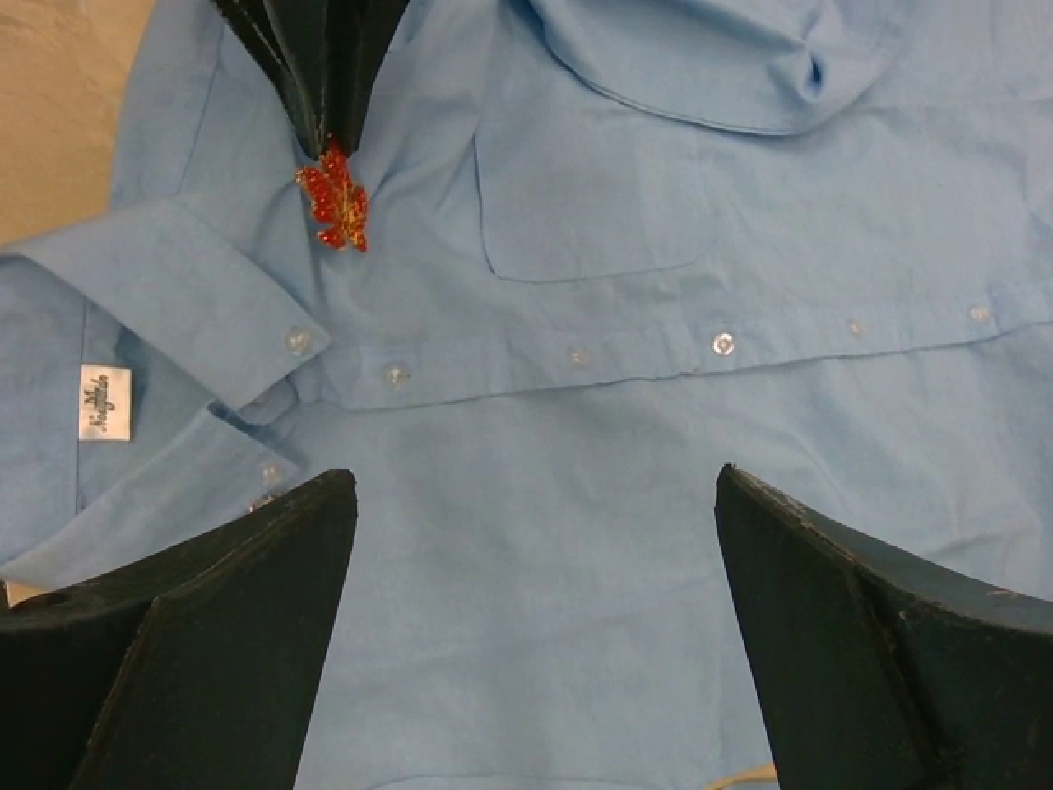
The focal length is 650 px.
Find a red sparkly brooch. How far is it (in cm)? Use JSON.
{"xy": [338, 198], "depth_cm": 25.1}
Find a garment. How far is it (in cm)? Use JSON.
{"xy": [663, 259], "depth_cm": 34.8}
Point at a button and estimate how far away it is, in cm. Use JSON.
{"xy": [298, 338], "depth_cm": 28.8}
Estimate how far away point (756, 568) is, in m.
0.121
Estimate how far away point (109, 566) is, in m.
0.261
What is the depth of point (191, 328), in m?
0.268
